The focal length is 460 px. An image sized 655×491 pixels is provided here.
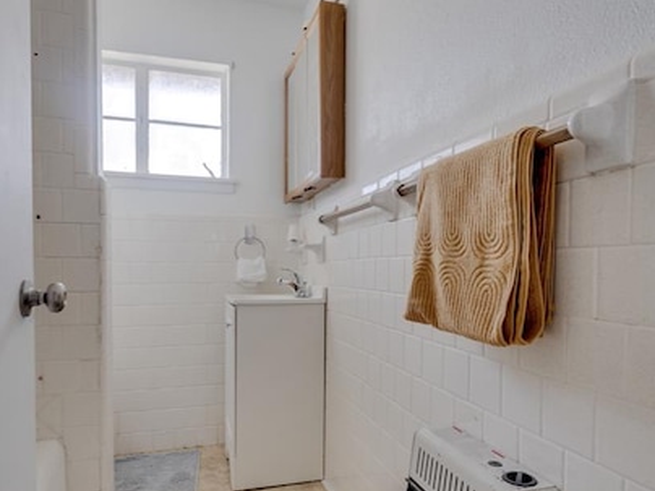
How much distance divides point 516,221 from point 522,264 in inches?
3.2

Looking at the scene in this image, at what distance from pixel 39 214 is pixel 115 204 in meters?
0.96

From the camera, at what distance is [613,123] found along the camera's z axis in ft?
2.40

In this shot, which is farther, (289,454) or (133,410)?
(133,410)

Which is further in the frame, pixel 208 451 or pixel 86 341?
pixel 208 451

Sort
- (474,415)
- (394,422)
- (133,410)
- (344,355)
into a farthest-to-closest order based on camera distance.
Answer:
(133,410), (344,355), (394,422), (474,415)

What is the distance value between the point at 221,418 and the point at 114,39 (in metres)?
2.25

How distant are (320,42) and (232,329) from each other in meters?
1.35

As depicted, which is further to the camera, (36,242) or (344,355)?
(344,355)

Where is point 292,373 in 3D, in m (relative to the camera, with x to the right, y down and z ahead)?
(-0.17, 0.62, 2.18)

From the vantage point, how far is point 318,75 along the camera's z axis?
2.13 metres

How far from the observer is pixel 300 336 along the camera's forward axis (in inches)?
86.5

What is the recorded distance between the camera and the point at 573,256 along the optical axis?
0.84m

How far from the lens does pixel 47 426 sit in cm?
166

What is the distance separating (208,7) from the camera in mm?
2837

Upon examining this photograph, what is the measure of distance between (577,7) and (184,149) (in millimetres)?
2397

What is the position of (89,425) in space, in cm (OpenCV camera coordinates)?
(-88, 67, 169)

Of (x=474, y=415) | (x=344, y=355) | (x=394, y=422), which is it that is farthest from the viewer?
(x=344, y=355)

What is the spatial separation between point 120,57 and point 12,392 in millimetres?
2497

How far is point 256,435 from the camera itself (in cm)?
213

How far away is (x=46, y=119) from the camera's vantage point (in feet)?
5.65

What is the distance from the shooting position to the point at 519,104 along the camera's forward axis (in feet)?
3.36

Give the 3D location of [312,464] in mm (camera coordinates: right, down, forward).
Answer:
(-75, 1080, 2203)
